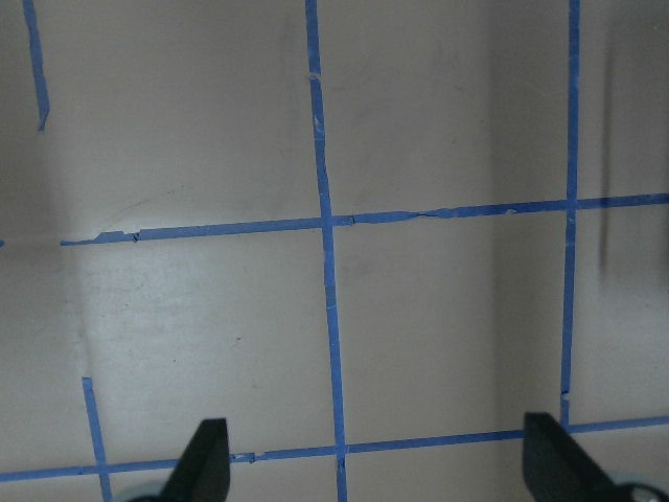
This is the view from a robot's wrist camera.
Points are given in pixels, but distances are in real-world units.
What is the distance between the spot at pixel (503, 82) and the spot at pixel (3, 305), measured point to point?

roughly 51.4 centimetres

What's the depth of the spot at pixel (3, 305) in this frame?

roughly 46.2 centimetres

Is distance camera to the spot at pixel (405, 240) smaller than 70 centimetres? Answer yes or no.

yes

